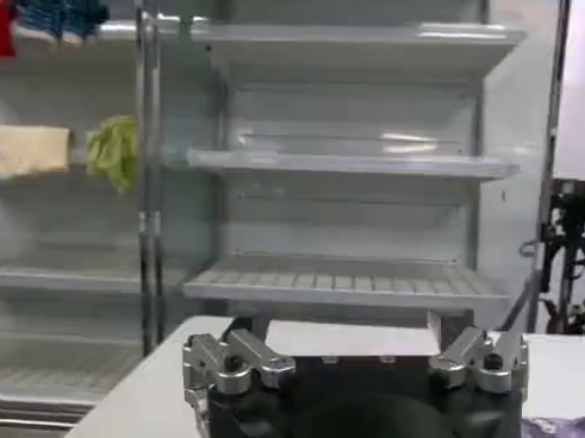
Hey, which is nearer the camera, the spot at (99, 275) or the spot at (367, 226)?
That would be the spot at (99, 275).

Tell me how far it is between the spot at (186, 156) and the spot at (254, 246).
approx 45.9 centimetres

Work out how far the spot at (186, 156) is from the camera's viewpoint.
It's 114.1 centimetres away.

